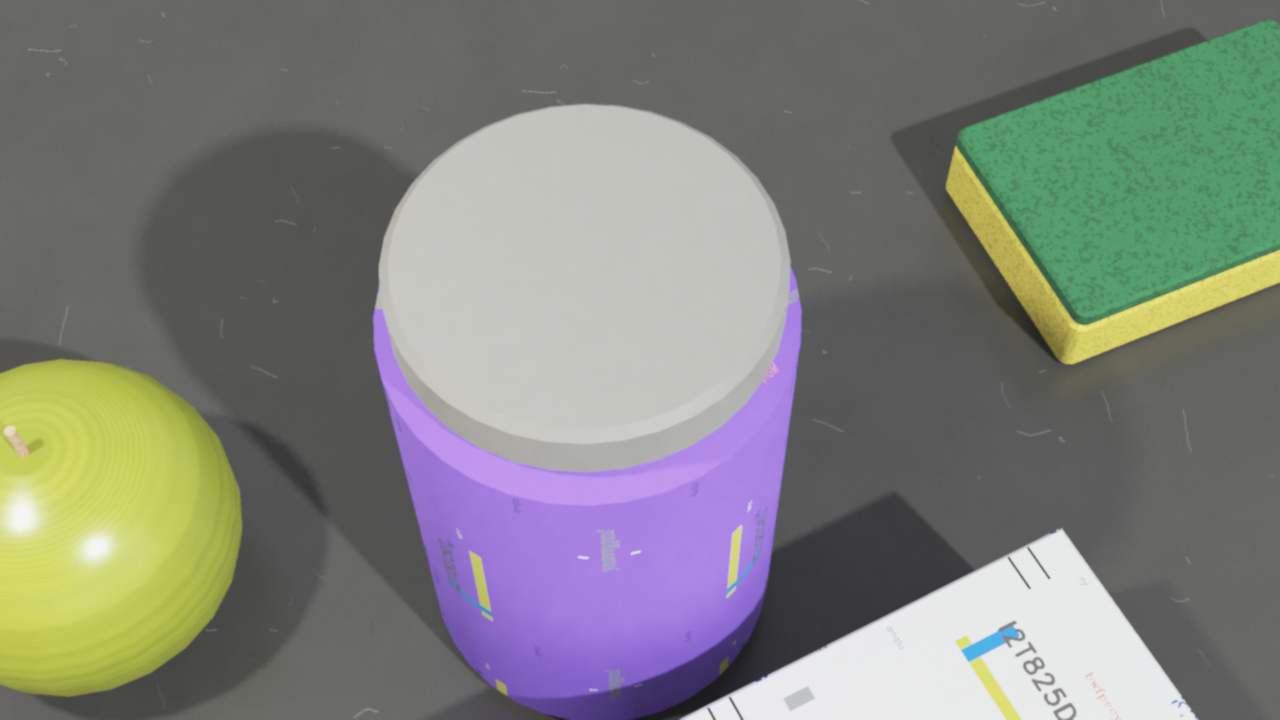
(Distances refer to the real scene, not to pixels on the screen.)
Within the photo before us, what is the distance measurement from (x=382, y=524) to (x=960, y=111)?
220mm

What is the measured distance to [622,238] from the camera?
33.9cm

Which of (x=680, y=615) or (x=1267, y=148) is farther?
(x=1267, y=148)

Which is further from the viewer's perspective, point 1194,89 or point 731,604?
point 1194,89

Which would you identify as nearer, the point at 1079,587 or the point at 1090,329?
the point at 1079,587

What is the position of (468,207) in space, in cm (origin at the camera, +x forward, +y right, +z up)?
(34.3, -3.4, 3.0)

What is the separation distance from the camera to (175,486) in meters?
0.404

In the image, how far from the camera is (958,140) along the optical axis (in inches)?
19.80

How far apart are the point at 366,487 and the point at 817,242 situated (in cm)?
15.0

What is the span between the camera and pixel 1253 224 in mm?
485

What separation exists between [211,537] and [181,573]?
0.47 inches

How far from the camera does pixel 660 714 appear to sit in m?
0.440

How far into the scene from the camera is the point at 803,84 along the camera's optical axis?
1.795 feet

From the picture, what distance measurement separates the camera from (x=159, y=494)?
0.400 m

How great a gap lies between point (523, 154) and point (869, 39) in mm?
236

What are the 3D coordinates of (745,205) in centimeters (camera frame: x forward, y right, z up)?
(34.3, 2.1, 3.0)

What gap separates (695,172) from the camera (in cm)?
34.7

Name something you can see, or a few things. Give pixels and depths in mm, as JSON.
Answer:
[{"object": "sponge", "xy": [1133, 192], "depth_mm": 491}]
